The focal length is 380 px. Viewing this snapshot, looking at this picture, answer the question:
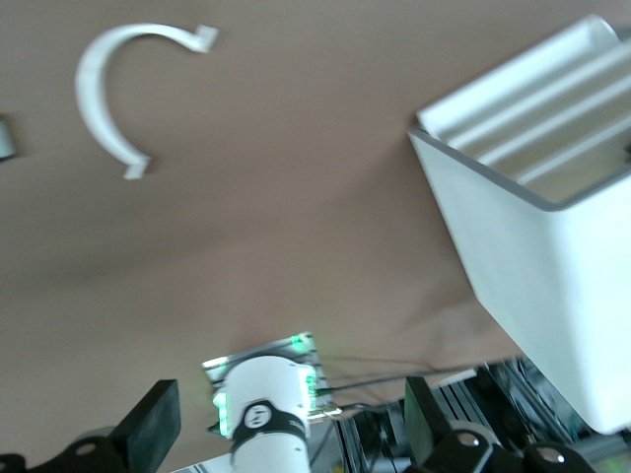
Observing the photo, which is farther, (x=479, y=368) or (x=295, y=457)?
(x=479, y=368)

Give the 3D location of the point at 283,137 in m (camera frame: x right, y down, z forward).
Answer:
(-0.046, -0.135, 0.497)

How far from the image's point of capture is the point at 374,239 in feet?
1.975

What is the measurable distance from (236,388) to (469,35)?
0.604 metres

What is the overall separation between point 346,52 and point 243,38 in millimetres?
124

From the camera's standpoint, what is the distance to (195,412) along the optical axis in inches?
27.87

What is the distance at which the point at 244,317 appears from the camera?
0.625m

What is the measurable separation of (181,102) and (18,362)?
477 millimetres

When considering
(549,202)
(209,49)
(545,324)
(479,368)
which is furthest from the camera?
(479,368)

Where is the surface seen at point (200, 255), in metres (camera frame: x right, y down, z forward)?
(-0.172, 0.022, 0.557)

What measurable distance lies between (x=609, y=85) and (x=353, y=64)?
0.299 m

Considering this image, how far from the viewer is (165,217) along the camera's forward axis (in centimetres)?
51.8

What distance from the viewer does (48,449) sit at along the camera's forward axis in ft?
2.236

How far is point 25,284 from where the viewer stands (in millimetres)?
524

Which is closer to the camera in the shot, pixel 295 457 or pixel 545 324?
pixel 545 324

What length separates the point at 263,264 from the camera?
0.584 meters

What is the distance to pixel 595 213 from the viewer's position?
0.270 m

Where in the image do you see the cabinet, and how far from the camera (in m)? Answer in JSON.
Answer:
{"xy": [552, 286], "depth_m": 0.335}
